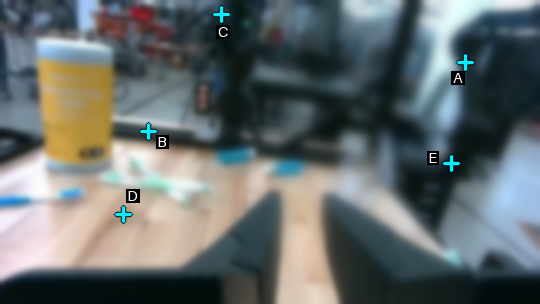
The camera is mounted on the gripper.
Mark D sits 39 centimeters from the camera.
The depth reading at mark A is 75 centimeters.
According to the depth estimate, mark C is 56 centimeters from the camera.
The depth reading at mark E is 80 centimeters.
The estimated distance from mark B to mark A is 76 centimeters.
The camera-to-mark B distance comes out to 66 centimeters.
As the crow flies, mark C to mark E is 67 centimeters.
